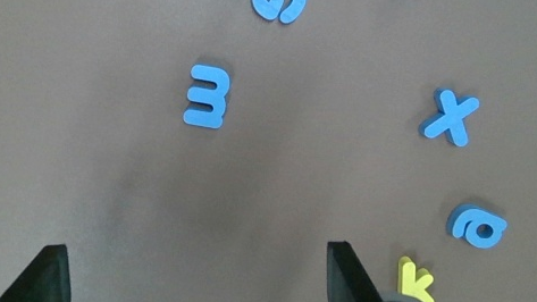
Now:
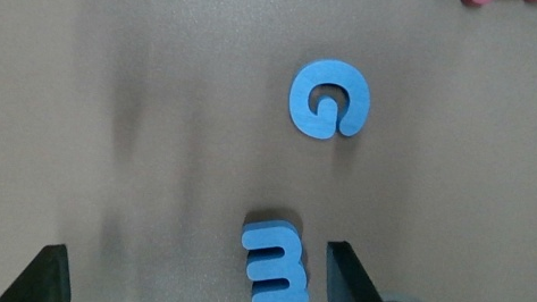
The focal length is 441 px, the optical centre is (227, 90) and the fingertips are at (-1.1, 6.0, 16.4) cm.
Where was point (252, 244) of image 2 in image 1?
[198, 75]
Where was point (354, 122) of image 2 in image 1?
[291, 14]
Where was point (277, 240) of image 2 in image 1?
[215, 77]
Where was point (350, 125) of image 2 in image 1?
[287, 16]
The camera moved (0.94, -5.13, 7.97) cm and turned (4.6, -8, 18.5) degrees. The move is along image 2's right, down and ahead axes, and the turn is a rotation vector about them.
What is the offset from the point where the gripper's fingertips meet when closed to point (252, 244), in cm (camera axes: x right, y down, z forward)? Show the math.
Match in image 1: (198, 75)
Lens distortion: small
Without the rotation = (198, 75) rotated by (-4.6, 8, -18.5) degrees = (261, 110)
Shift in y = 110 - 244 = -134 px
Pixels from centre = 110 - 90 = 20 px
Depth = (focal length * move down - pixels from centre * move ahead) / shift = (441 * (-5.13) - 20 * 7.97) / (-134) = (-2262.33 - 159.4) / (-134) = -2421.73 / (-134) = 18.1 cm
Right of the camera = (x - centre x) * depth / focal length = (252 - 227) * 18.1 / 441 = 1.0 cm
Down from the camera = (y - centre y) * depth / focal length = (244 - 90) * 18.1 / 441 = 6.3 cm
From the fingertips = (right, down, depth) - fingertips = (1.0, 6.3, 18.1) - (-1.1, 6.0, 16.4) = (2.1, 0.3, 1.7) cm
Between the fingers? no
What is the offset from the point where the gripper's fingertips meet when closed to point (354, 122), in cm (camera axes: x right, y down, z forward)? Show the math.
Match in image 1: (291, 14)
Lens distortion: small
Without the rotation = (291, 14) rotated by (-4.6, 8, -18.5) degrees = (331, 21)
Shift in y = 21 - 122 = -101 px
Pixels from centre = 21 - 90 = -69 px
Depth = (focal length * move down - pixels from centre * move ahead) / shift = (441 * (-5.13) - (-69) * 7.97) / (-101) = (-2262.33 - (-549.93)) / (-101) = -1712.4 / (-101) = 17.0 cm
Right of the camera = (x - centre x) * depth / focal length = (354 - 227) * 17.0 / 441 = 4.9 cm
Down from the camera = (y - centre y) * depth / focal length = (122 - 90) * 17.0 / 441 = 1.2 cm
From the fingertips = (right, down, depth) - fingertips = (4.9, 1.2, 17.0) - (-1.1, 6.0, 16.4) = (6.0, -4.8, 0.6) cm
Between the fingers? no
